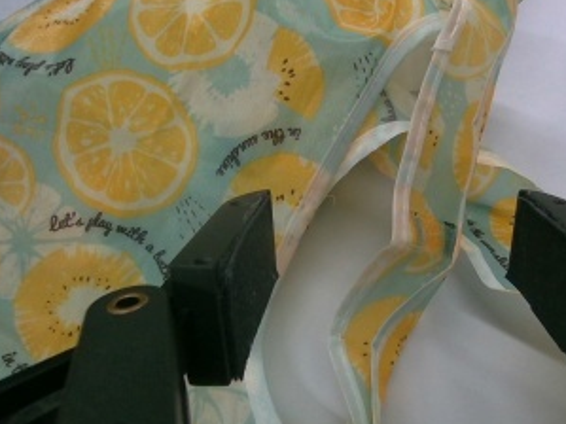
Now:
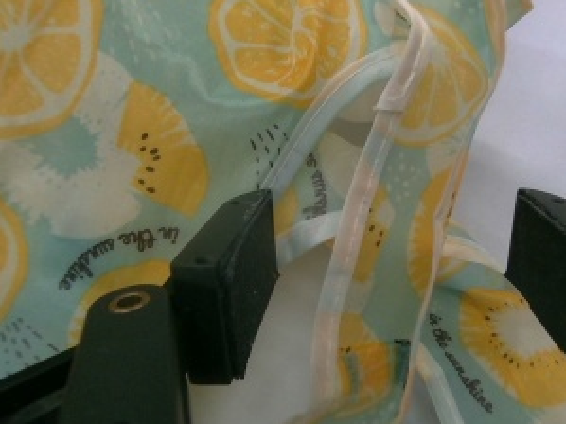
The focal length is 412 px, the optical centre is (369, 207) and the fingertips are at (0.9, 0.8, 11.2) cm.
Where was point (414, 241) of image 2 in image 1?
[457, 150]
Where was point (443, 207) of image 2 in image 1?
[476, 127]
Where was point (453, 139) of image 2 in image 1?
[483, 78]
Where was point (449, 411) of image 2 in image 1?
[485, 271]
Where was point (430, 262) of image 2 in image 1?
[468, 167]
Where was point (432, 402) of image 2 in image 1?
[473, 266]
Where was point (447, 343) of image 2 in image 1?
[481, 236]
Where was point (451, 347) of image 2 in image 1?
[484, 238]
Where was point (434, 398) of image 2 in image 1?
[474, 264]
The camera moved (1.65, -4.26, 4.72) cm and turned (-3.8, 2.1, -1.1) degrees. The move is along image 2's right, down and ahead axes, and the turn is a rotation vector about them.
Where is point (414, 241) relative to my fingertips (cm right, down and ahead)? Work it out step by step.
Match in image 1: (457, 150)
Lens distortion: small
Without the rotation = (457, 150) rotated by (3.8, -2.1, 1.1) degrees = (444, 124)
Disparity in y = 124 − 241 = -117 px
Pixels from centre = 124 − 207 = -83 px
Depth = (focal length × move down − pixels from centre × move ahead) / disparity = (412 × (-4.26) − (-83) × 4.72) / (-117) = (-1755.12 − (-391.76)) / (-117) = -1363.36 / (-117) = 11.7 cm
Right of the camera = (x − centre x) × depth / focal length = (414 − 369) × 11.7 / 412 = 1.3 cm
Down from the camera = (y − centre y) × depth / focal length = (241 − 207) × 11.7 / 412 = 1.0 cm
Offset = (right, down, depth) − fingertips = (1.3, 1.0, 11.7) − (0.9, 0.8, 11.2) = (0.4, 0.2, 0.5) cm
Would the fingertips close on that exact spot? yes
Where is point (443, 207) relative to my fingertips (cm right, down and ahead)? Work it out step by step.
Match in image 1: (476, 127)
Lens distortion: small
Without the rotation = (476, 127) rotated by (3.8, -2.1, 1.1) degrees = (463, 101)
Disparity in y = 101 − 207 = -106 px
Pixels from centre = 101 − 207 = -106 px
Depth = (focal length × move down − pixels from centre × move ahead) / disparity = (412 × (-4.26) − (-106) × 4.72) / (-106) = (-1755.12 − (-500.32)) / (-106) = -1254.8 / (-106) = 11.8 cm
Right of the camera = (x − centre x) × depth / focal length = (443 − 369) × 11.8 / 412 = 2.1 cm
Down from the camera = (y − centre y) × depth / focal length = (207 − 207) × 11.8 / 412 = 0.0 cm
Offset = (right, down, depth) − fingertips = (2.1, 0.0, 11.8) − (0.9, 0.8, 11.2) = (1.2, -0.8, 0.6) cm
Would the fingertips close on that exact spot? maybe
